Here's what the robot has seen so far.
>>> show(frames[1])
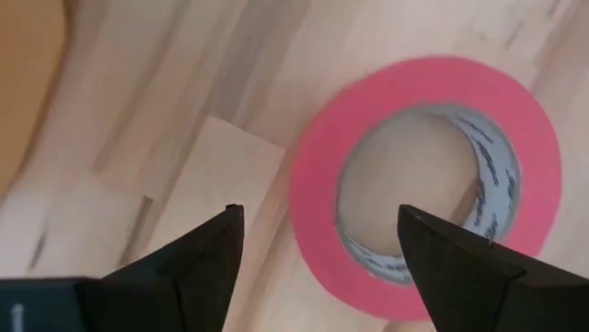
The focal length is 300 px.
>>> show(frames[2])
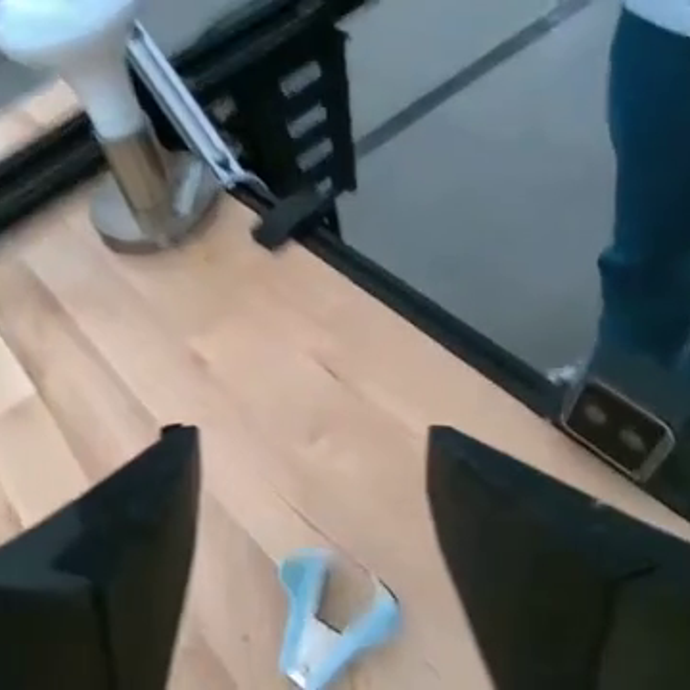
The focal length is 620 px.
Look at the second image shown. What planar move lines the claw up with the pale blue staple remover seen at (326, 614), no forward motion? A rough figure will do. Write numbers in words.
right two centimetres, down fifteen centimetres

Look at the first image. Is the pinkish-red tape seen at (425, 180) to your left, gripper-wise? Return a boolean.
false

